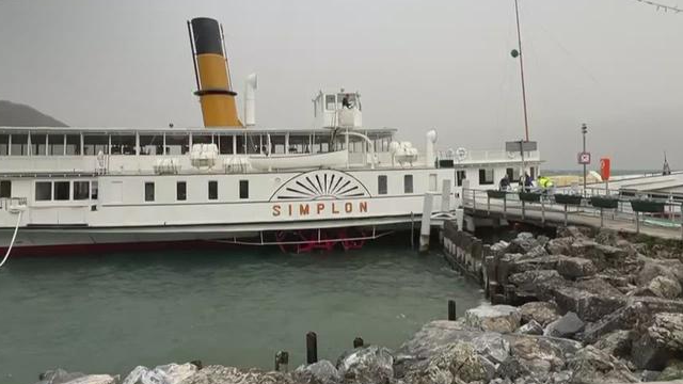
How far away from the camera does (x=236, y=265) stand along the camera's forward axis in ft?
60.6

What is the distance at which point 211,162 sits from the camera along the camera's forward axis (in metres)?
19.9

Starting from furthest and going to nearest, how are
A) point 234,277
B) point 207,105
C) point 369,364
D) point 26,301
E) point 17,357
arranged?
point 207,105, point 234,277, point 26,301, point 17,357, point 369,364

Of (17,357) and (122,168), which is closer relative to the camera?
(17,357)

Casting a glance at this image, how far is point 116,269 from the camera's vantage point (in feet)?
58.7

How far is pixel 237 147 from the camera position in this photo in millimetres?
21783

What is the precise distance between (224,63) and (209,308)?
14.2 metres

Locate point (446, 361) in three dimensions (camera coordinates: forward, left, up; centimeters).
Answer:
(607, -132, -210)

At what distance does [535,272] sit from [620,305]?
150 inches

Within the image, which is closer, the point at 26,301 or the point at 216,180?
the point at 26,301

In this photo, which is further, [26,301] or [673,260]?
[26,301]

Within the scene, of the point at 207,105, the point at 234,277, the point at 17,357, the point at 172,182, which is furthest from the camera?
the point at 207,105

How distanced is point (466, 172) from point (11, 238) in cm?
2086

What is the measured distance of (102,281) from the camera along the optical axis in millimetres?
16202

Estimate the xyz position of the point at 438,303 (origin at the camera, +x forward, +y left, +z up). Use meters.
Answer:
(13.05, -2.62, -2.99)

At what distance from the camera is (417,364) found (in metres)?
6.69

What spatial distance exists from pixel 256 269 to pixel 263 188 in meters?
3.74

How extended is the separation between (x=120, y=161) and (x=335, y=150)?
30.8 ft

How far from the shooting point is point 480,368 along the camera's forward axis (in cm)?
587

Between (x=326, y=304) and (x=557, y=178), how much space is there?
28.4m

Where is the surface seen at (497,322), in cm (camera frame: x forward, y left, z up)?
(875, -284, -235)

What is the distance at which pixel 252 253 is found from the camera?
816 inches

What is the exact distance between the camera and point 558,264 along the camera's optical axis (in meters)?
11.8
